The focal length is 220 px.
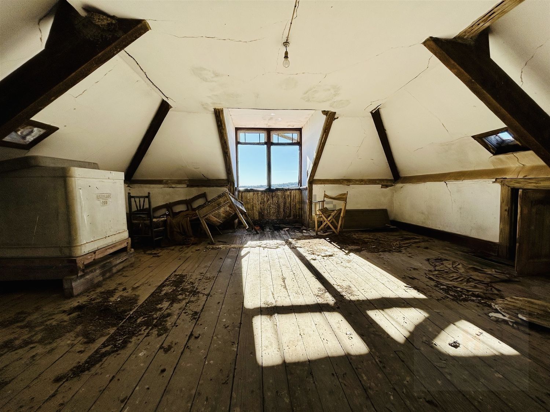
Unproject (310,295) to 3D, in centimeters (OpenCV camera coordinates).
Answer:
(37, 93, 227)

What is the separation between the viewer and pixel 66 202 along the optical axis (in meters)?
2.25

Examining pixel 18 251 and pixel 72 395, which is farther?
pixel 18 251

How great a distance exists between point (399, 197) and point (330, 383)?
555 cm

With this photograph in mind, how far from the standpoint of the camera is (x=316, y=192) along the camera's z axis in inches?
233

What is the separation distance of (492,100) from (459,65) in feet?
1.62

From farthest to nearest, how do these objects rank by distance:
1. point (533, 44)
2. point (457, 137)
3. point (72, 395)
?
point (457, 137) > point (533, 44) > point (72, 395)

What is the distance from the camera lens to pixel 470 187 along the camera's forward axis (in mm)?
3816

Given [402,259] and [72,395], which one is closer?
[72,395]

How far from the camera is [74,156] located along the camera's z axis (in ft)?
11.6

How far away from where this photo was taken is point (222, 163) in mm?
5438

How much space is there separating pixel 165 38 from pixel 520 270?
4.90 meters

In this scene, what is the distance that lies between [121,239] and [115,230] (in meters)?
0.23

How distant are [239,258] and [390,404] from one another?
8.82ft

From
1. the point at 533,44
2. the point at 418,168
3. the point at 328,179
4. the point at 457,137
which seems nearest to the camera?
the point at 533,44

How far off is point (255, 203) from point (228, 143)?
223 centimetres

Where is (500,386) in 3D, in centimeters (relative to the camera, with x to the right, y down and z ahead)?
(127, 102, 123)

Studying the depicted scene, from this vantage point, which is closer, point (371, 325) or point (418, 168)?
point (371, 325)

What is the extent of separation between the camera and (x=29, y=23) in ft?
5.75

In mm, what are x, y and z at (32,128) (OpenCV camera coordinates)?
(-3020, -962, 2723)

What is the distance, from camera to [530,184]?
2898 millimetres

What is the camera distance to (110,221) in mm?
2814

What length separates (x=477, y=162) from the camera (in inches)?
142
